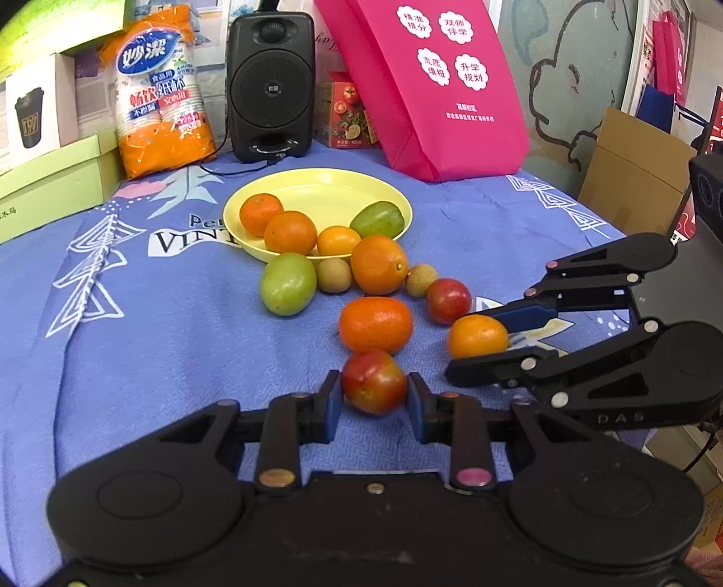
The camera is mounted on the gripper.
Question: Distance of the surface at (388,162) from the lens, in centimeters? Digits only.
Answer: 44.3

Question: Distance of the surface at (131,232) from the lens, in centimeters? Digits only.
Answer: 27.3

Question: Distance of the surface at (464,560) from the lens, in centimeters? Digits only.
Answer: 3.9

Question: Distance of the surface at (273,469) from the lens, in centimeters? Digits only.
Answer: 6.3

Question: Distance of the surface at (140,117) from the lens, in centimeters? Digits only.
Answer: 33.4

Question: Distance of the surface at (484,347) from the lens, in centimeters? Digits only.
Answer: 17.0

